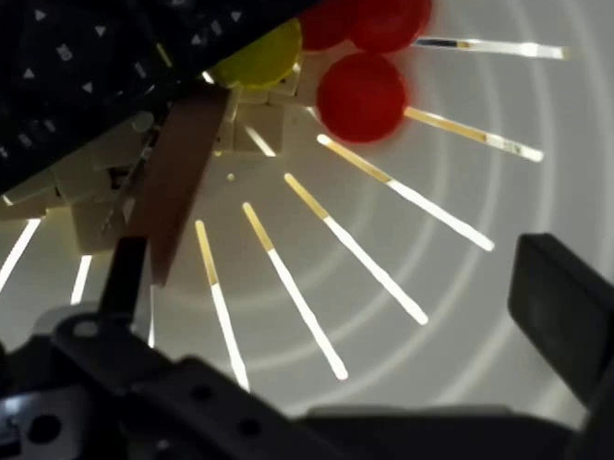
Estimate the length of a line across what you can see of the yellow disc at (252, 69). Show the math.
Actual size ≈ 2.9 cm
Edges: (226, 86), (301, 41)
Size in the image = √((301 − 226)² + (86 − 41)²) = 87 px
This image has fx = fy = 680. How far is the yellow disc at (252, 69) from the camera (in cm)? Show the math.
Depth = focal length × actual size / size in the image = 680 × 2.9 / 87 = 22.7 cm
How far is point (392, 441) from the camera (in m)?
0.09
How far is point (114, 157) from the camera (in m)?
0.23
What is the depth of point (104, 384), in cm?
9.9
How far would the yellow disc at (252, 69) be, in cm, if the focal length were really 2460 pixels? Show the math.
Depth = focal length × actual size / size in the image = 2460 × 2.9 / 87 = 82.0 cm
